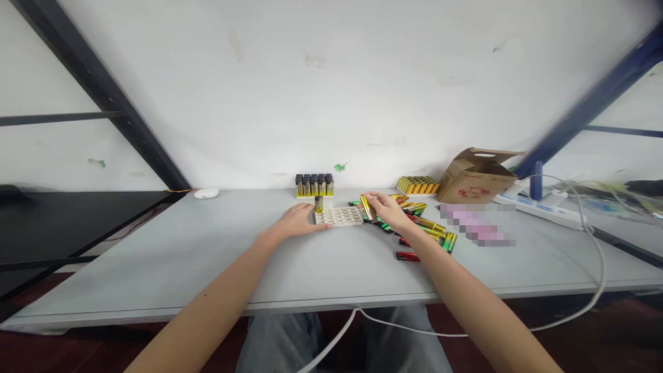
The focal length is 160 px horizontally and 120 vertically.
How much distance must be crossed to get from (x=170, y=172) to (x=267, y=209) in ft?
1.055

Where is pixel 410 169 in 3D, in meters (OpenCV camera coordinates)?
(0.258, -0.079, 0.565)

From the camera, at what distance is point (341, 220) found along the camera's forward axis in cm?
41.9

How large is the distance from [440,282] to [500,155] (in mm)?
468

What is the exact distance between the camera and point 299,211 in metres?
0.382

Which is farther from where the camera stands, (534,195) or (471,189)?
(534,195)

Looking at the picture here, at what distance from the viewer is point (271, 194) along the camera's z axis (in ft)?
1.800

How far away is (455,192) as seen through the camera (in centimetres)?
49.6

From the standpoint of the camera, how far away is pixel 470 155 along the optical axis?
0.481m

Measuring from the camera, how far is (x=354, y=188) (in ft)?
2.008

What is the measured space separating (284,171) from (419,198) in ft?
1.467

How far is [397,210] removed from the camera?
1.071ft

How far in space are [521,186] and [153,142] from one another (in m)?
1.084

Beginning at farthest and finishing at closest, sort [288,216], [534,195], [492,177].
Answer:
1. [534,195]
2. [492,177]
3. [288,216]

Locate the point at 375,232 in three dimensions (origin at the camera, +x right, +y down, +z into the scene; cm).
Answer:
(9.6, 14.4, 39.1)

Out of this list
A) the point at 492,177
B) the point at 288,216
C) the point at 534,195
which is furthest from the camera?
the point at 534,195

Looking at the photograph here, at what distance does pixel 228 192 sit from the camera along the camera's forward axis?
549 mm

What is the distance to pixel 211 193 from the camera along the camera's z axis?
0.501 metres

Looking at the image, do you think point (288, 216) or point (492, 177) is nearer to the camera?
point (288, 216)

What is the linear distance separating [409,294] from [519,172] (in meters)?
0.676

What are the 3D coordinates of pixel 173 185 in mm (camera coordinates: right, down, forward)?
(-505, -8, 516)

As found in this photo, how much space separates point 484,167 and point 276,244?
0.627 meters
